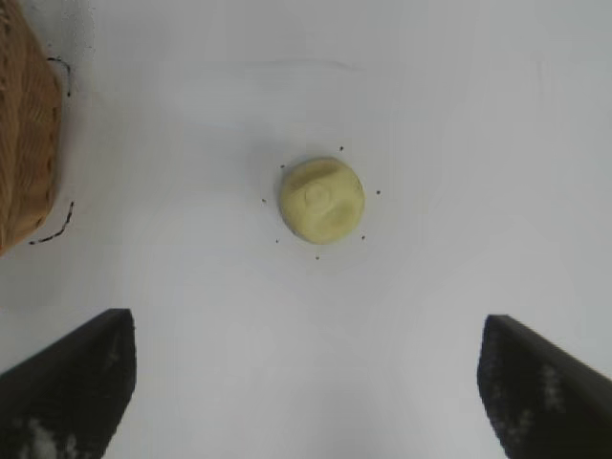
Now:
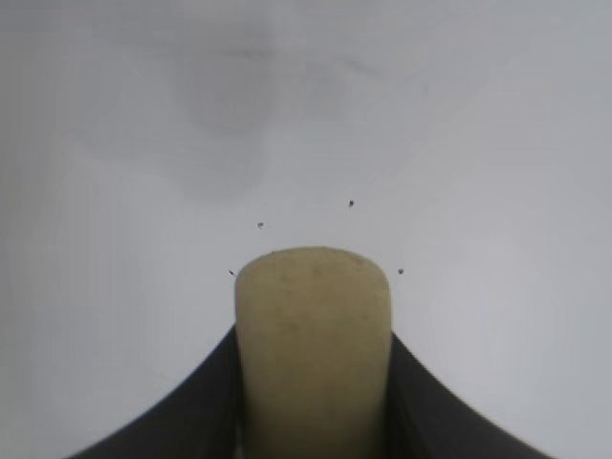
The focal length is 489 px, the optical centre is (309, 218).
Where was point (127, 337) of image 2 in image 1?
[192, 252]
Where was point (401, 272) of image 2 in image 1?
[378, 194]
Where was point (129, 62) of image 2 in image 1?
[198, 69]
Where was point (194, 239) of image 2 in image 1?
[237, 180]
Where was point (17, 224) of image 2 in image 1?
[123, 176]
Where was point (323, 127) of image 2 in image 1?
[319, 100]
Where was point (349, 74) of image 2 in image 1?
[333, 66]
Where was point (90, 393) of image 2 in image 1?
[165, 296]
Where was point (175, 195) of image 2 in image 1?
[225, 151]
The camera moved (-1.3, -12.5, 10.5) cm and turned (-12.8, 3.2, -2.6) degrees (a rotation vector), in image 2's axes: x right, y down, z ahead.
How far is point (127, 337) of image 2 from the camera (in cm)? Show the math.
In image 1: (192, 252)
Lens distortion: small
With the camera's turn undone = (192, 252) rotated by (12.8, -3.2, 2.6) degrees = (162, 136)
Shift in y = 136 − 337 = -201 px
Pixels from centre = 136 − 218 = -82 px
Depth = (focal length × move down − pixels from centre × move ahead) ÷ shift = (489 × (-12.5) − (-82) × 10.5) ÷ (-201) = (-6112.5 − (-861)) ÷ (-201) = -5251.5 ÷ (-201) = 26.1 cm
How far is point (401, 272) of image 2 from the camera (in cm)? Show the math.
In image 1: (378, 194)
Lens distortion: small
With the camera's turn undone = (378, 194) rotated by (12.8, -3.2, 2.6) degrees = (356, 85)
Shift in y = 85 − 272 = -187 px
Pixels from centre = 85 − 218 = -133 px
Depth = (focal length × move down − pixels from centre × move ahead) ÷ shift = (489 × (-12.5) − (-133) × 10.5) ÷ (-187) = (-6112.5 − (-1396.5)) ÷ (-187) = -4716 ÷ (-187) = 25.2 cm
